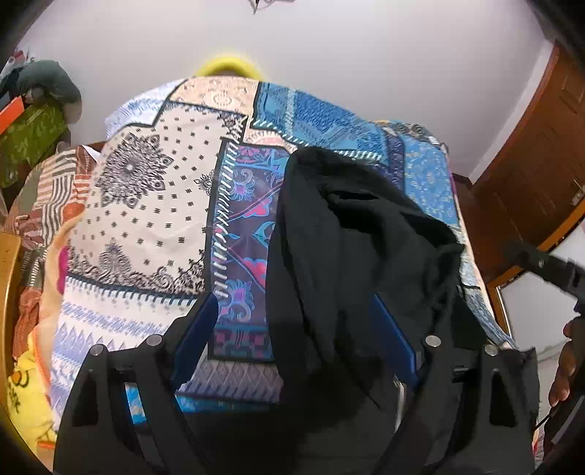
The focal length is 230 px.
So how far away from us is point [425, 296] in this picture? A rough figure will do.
Roughly 6 inches.
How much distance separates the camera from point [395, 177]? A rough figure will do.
The camera is 15 inches from point [395, 177].
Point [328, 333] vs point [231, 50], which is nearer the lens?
Going with point [328, 333].
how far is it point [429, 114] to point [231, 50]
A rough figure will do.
47 inches
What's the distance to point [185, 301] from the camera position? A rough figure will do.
Roughly 8 inches from the viewpoint.
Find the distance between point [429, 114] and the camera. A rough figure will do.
43 inches or so.
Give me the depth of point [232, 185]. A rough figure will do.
Roughly 10 inches from the viewpoint.
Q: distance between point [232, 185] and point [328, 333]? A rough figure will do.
That's roughly 8 inches.
